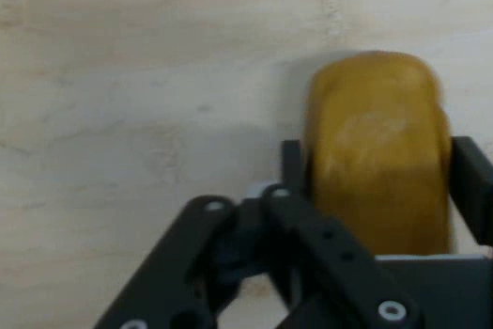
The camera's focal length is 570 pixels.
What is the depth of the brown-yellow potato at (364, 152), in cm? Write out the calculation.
Real size ~ 4.4 cm
Edge pixels: (307, 152), (449, 153)
Size in the image = sqrt((449 - 307)**2 + (153 - 152)**2) = 142 px
Depth = focal length * real size / size in the image = 570 * 4.4 / 142 = 17.7 cm
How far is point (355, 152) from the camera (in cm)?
17.2
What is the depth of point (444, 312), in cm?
10.3
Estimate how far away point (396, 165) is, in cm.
17.1
